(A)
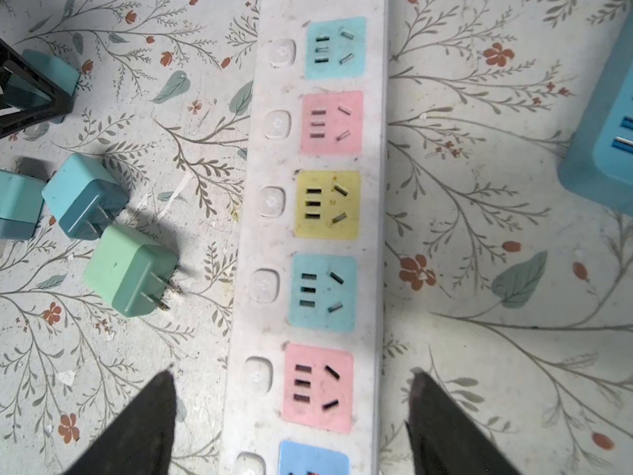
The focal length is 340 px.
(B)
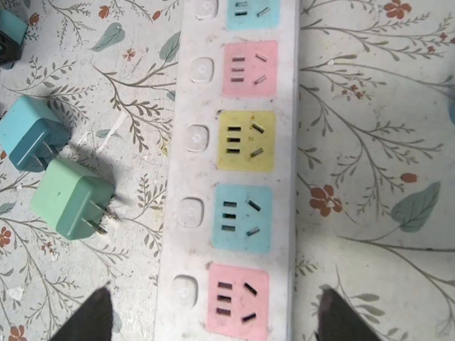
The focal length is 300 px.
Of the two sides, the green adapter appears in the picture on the left.
